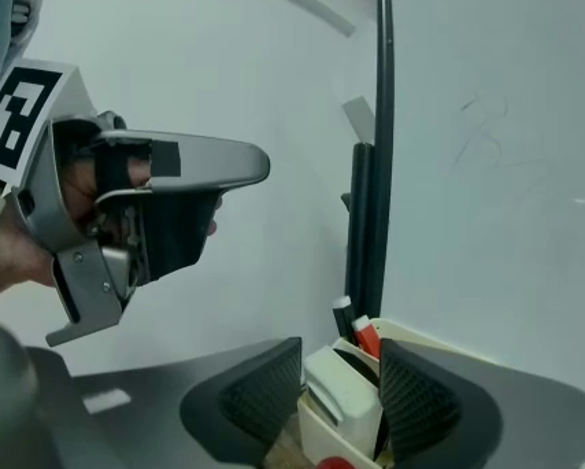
* **real distance point x=487, y=296 to point x=255, y=215:** 29.4 inches
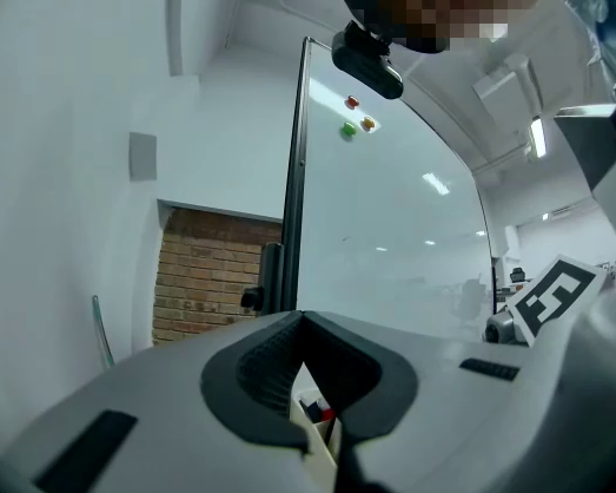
* **real distance point x=272, y=107 to point x=198, y=106:** 20.2 inches
